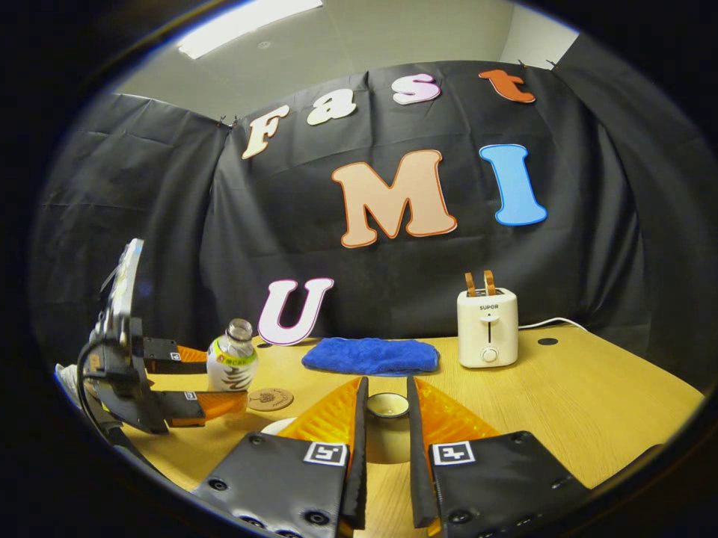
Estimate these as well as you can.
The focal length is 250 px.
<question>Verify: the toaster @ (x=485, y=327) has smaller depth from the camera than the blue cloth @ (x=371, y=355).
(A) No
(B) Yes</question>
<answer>(B) Yes</answer>
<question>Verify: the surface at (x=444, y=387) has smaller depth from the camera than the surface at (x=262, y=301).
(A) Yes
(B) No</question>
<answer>(A) Yes</answer>
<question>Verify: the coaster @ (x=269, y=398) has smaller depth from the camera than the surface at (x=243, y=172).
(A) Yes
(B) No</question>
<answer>(A) Yes</answer>
